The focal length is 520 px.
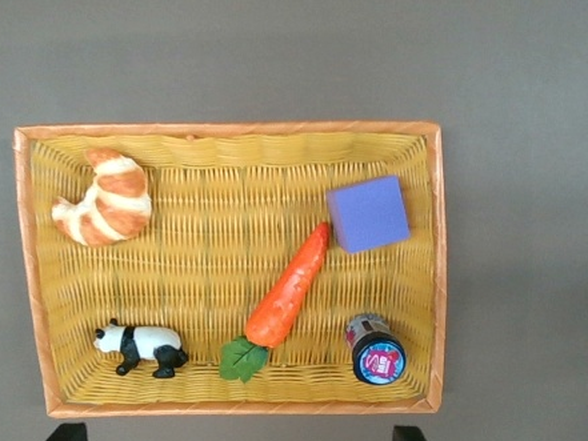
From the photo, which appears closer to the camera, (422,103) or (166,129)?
(166,129)

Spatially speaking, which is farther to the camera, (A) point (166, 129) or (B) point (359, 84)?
(B) point (359, 84)

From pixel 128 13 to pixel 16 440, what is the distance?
0.48 meters

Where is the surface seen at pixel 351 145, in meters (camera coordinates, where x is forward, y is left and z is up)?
(0.509, -0.055, 0.071)

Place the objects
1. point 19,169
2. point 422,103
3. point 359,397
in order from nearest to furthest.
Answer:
point 19,169 < point 359,397 < point 422,103

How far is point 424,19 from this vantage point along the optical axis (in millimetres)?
542

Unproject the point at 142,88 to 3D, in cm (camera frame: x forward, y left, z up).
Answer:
(53.3, 15.6, 13.4)

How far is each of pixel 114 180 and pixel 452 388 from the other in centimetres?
42.5

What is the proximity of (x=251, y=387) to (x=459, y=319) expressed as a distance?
0.783ft

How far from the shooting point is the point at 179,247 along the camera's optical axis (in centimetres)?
54.2

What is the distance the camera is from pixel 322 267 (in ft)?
1.79

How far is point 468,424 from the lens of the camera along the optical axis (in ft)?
1.90

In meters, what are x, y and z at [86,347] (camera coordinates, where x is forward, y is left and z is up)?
(0.530, 0.221, -0.135)

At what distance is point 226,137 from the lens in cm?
48.9

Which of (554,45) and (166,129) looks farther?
(554,45)

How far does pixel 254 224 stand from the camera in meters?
0.55

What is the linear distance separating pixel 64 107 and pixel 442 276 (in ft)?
1.36

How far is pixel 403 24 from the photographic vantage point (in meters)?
0.54

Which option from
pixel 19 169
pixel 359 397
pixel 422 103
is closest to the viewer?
pixel 19 169

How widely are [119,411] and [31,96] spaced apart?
1.089 ft

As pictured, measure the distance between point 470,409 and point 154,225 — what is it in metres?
0.41

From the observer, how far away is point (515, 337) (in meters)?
0.57

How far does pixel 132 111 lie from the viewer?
534mm
